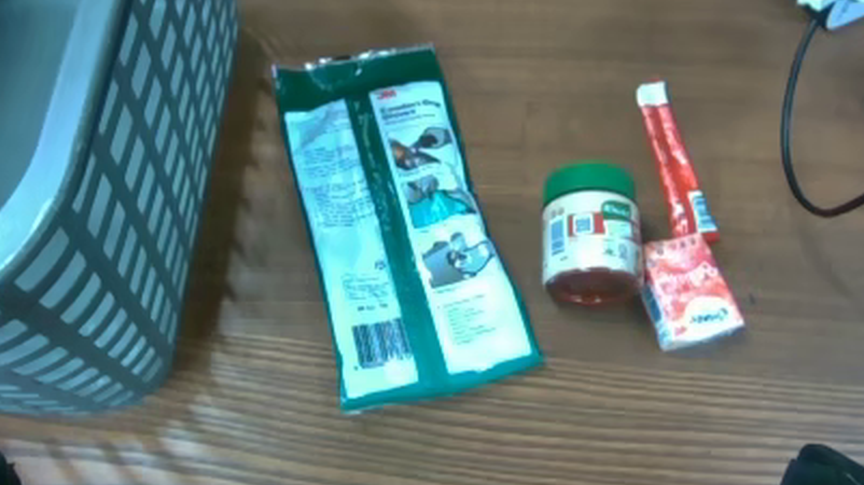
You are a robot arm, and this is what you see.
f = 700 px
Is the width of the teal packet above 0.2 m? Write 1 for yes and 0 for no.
0
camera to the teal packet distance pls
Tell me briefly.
Its depth is about 0.49 m.
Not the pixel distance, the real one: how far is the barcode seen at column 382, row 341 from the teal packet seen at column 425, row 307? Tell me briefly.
Roughly 0.04 m.
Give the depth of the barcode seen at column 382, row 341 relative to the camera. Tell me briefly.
Approximately 0.47 m.
